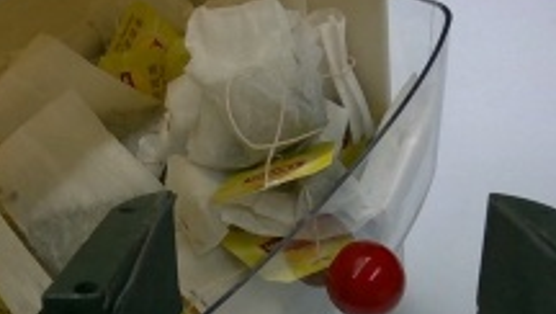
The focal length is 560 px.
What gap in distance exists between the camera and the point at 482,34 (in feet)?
1.243

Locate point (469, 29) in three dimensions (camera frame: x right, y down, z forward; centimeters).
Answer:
(13.1, -8.6, 38.5)

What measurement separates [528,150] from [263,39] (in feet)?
0.723

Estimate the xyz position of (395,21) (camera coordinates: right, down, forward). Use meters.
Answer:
(0.031, -0.035, 0.150)

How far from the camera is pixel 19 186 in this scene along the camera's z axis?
15.9cm

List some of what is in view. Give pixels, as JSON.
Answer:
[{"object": "red knob", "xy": [366, 279]}]

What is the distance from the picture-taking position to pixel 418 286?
26.4 cm

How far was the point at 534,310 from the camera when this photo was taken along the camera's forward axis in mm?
82

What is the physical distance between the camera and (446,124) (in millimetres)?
331

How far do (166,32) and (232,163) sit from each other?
6.6 cm

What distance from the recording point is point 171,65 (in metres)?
0.182

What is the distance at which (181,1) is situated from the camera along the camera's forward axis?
19.2 cm

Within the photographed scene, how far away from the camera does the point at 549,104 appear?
325mm
